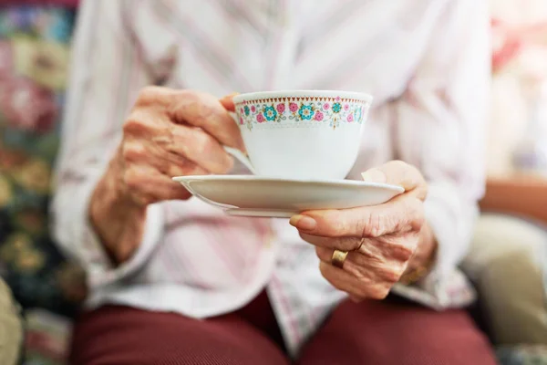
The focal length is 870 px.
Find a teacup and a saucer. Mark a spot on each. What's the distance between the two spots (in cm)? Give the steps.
Teacup: pixel (303, 132), depth: about 57.1 cm
Saucer: pixel (284, 193), depth: about 52.5 cm
Offset across the image: about 4.1 cm
Depth offset = 57.1 - 52.5 = 4.6 cm
Distance = sqrt(offset across the image^2 + depth offset^2) = sqrt(4.1^2 + 4.6^2) = 6.2 cm
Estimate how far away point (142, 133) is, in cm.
64.2
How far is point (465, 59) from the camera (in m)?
0.852
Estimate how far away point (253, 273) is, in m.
0.822
